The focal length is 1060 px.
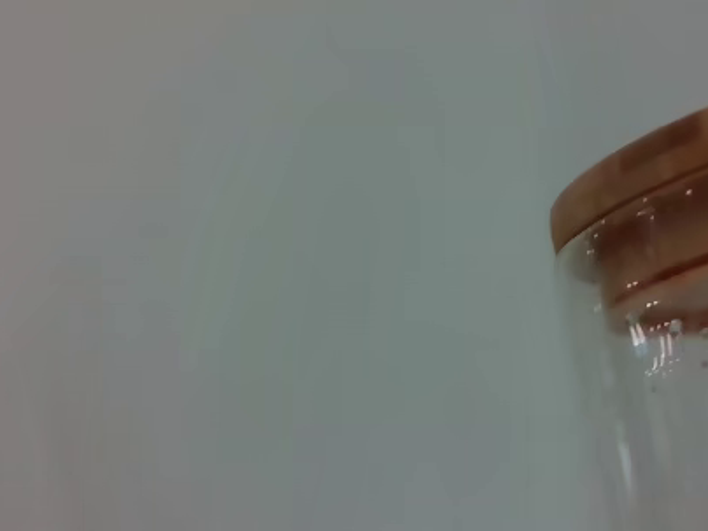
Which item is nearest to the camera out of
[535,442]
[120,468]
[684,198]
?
[684,198]

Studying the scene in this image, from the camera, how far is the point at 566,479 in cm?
40.0

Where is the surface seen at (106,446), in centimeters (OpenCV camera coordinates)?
(-14.0, 10.3, 60.9)

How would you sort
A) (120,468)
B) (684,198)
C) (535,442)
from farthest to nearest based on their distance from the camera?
(120,468) > (535,442) > (684,198)

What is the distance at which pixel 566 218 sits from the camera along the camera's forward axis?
297 mm

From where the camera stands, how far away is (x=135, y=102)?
612mm

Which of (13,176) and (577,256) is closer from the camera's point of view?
(577,256)

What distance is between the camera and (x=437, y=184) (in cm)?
45.9

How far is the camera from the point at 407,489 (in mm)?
451

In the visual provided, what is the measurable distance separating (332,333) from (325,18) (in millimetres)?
150

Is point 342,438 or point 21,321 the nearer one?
point 342,438

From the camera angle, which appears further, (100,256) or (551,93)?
(100,256)

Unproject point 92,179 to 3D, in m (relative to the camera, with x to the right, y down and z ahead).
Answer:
(-0.153, -0.050, 0.638)

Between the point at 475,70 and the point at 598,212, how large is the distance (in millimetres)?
183

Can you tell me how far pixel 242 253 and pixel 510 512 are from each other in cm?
19.9

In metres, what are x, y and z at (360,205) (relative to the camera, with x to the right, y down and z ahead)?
(0.003, -0.027, 0.486)

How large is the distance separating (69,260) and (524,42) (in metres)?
0.332

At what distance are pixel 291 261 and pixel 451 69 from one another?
0.121m

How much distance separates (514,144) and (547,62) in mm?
35

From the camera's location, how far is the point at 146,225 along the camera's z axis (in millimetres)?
597

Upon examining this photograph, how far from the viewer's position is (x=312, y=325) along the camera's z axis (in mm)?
498

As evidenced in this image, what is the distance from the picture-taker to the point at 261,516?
0.512 meters

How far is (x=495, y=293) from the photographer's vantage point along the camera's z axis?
1.413ft
